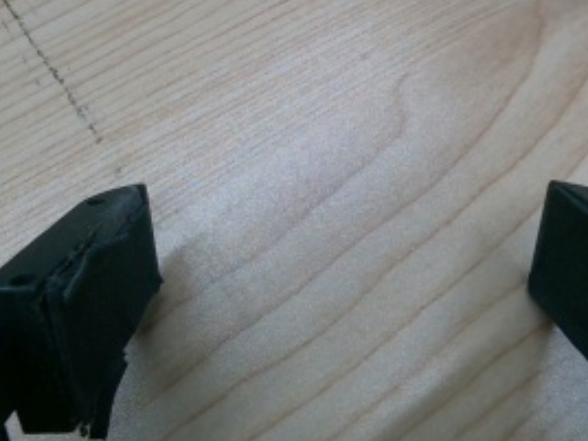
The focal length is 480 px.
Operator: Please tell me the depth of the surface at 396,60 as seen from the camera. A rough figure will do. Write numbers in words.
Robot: One hundred thirty millimetres.
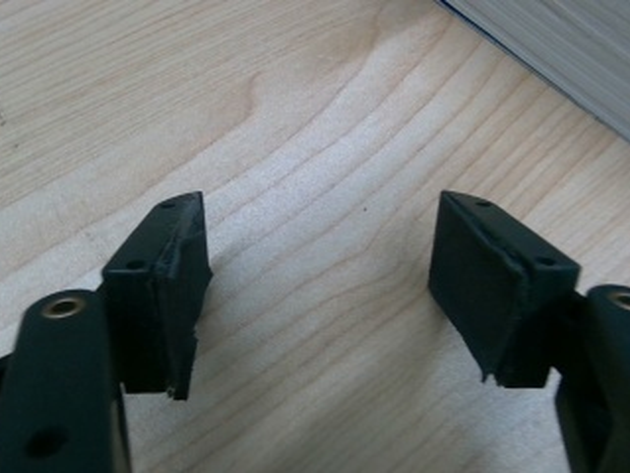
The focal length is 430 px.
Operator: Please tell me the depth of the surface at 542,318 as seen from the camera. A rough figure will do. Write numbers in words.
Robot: Seventy-four millimetres.
